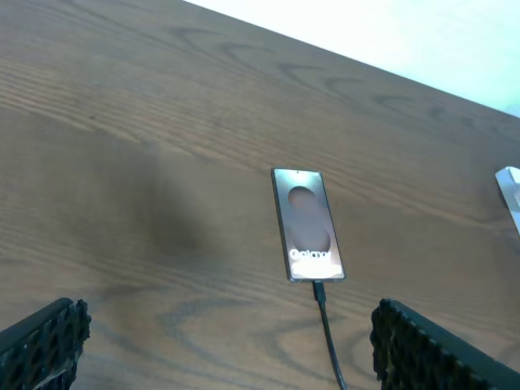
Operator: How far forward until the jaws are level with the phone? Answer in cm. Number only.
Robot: 34.0
